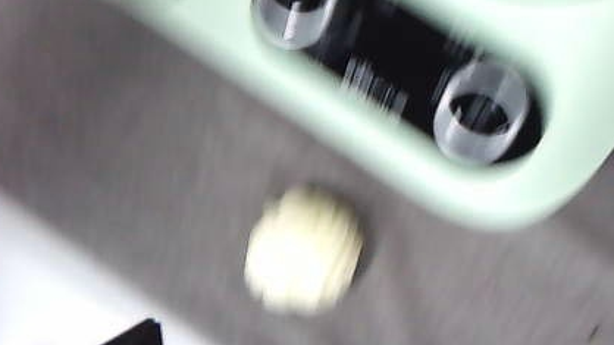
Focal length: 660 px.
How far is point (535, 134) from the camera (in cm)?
26.4
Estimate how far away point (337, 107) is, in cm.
27.6
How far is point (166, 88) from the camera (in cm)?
34.4
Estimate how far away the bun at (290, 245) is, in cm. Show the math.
Real size: about 5.9 cm
Opposite edges: (254, 224), (353, 282)
Apparent size = sqrt((353 - 254)^2 + (282 - 224)^2) = 115 px
Distance = focal length * real size / apparent size = 660 * 5.9 / 115 = 33.9 cm
